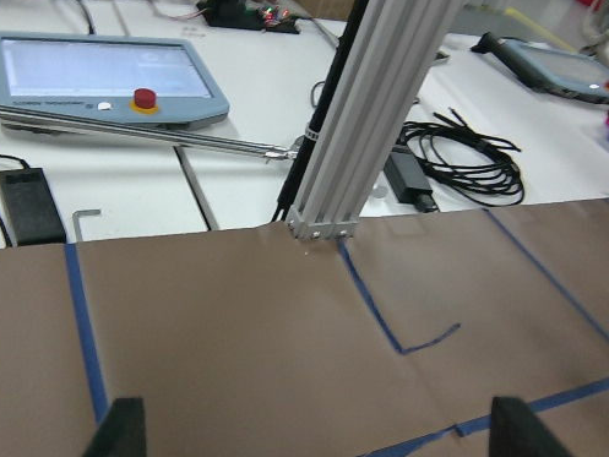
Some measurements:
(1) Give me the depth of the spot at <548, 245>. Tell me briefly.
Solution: 0.579 m from the camera.
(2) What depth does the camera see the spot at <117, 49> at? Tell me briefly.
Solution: About 0.745 m from the camera.
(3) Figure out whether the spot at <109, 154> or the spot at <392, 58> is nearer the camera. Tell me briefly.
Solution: I'd say the spot at <392, 58>.
